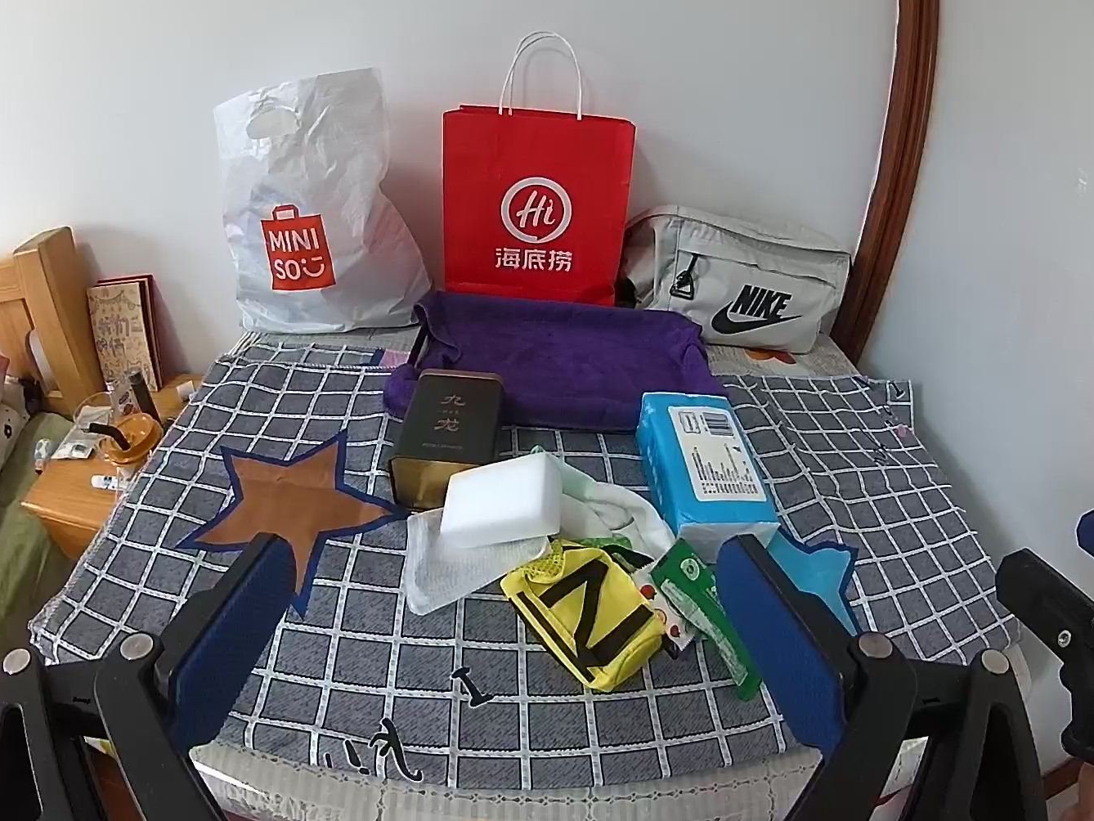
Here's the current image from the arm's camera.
In actual dimensions, is the white foam block near [508, 500] or the white plastic bag near [326, 256] shorter in length? -> the white foam block
How does the white foam block near [508, 500] compare with the purple towel near [571, 363] in distance from the camera? Answer closer or farther. -> closer
Which way along the image's horizontal axis does the white plastic bag near [326, 256] need to go to meet the white foam block near [508, 500]? Reply with left or right. -> right
